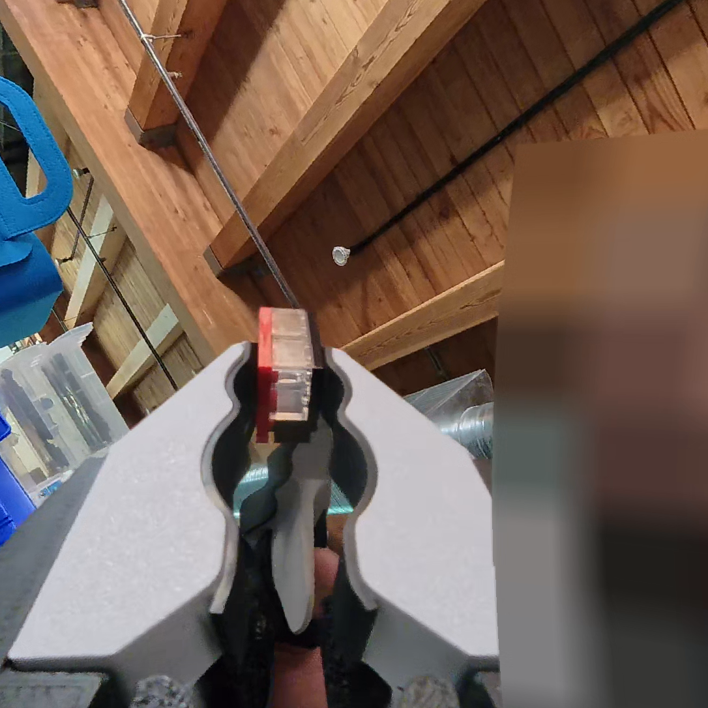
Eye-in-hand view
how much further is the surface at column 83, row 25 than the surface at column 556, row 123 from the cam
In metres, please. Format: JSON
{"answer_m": 1.83}
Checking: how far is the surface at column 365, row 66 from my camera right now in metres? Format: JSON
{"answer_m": 2.68}
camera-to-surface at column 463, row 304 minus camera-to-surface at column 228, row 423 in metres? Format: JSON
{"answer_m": 2.74}
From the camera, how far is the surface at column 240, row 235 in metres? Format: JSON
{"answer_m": 3.88}
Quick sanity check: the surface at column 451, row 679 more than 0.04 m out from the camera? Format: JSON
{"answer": true}
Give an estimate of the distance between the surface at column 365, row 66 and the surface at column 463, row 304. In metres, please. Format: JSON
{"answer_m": 1.22}
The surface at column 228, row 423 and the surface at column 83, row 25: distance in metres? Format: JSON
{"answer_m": 5.45}
